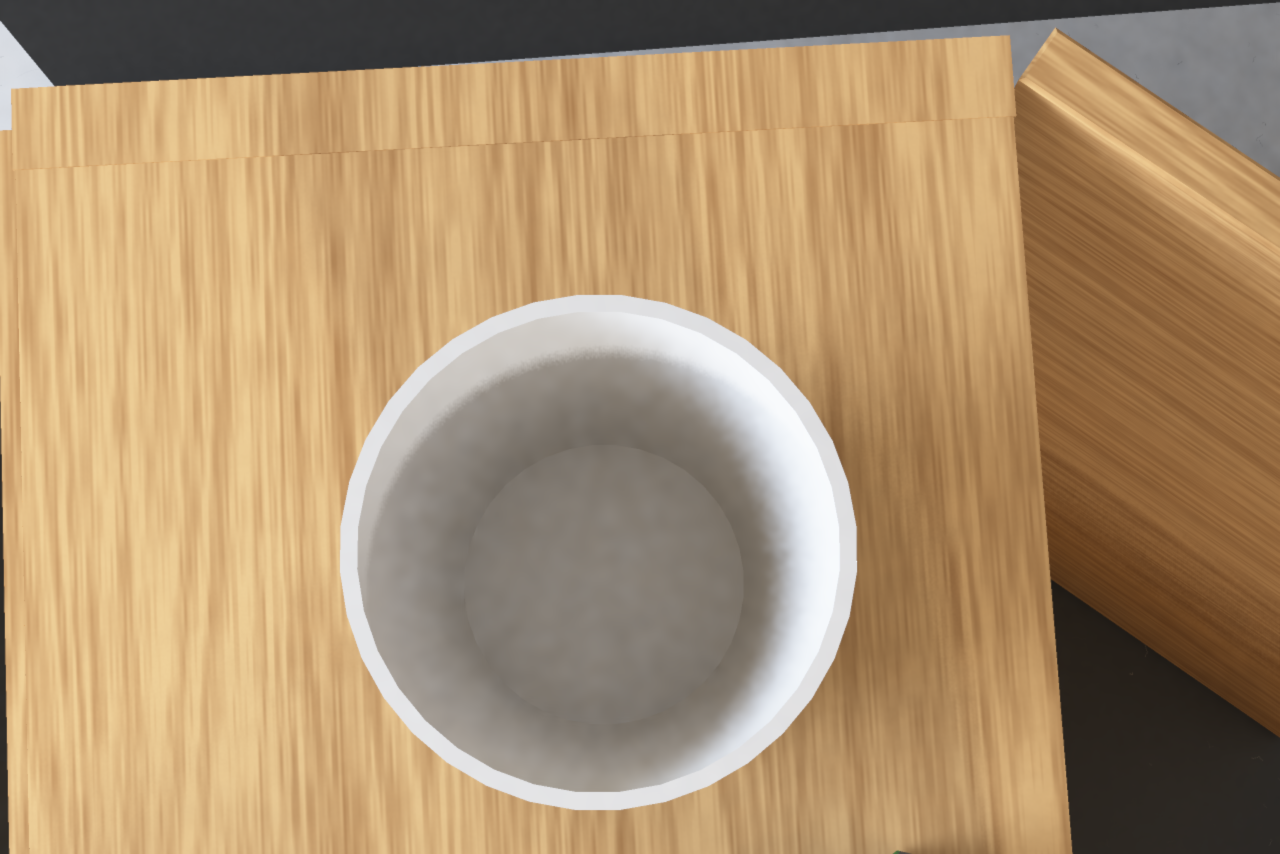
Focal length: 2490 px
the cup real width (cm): 9
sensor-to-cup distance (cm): 50
